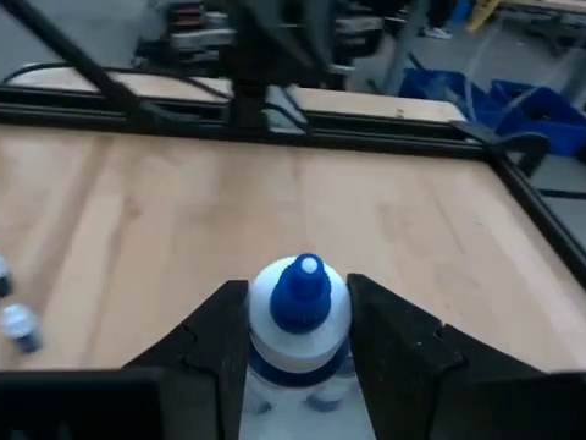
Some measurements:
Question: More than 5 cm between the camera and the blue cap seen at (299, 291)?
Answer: yes

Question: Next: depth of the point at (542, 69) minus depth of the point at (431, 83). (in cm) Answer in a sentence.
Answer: My estimate is 63.0 cm.

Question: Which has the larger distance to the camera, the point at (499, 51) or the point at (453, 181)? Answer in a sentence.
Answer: The point at (499, 51) is further.

